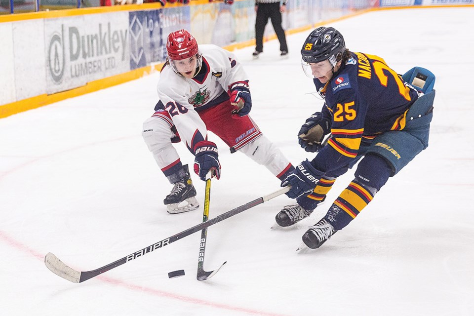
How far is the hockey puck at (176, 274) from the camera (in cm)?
396.7
